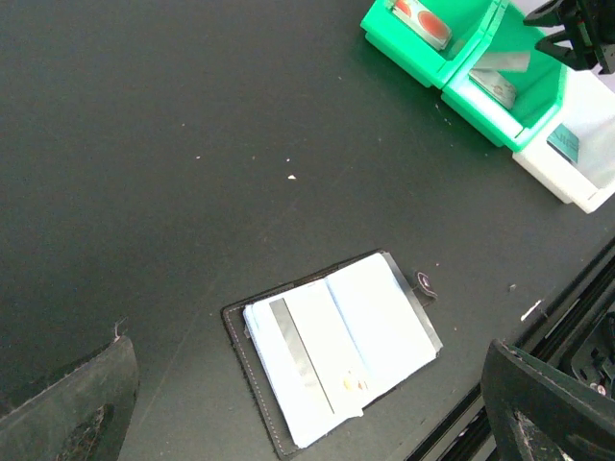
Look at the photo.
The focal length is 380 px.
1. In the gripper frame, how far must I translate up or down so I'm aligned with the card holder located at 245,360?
0.111 m down
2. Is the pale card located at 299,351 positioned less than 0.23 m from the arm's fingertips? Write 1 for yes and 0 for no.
1
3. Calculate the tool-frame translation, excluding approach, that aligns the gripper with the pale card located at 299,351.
0.009 m left / 0.111 m down
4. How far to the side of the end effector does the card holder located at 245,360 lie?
0.044 m left
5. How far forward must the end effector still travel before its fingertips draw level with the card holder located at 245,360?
Roughly 0.115 m
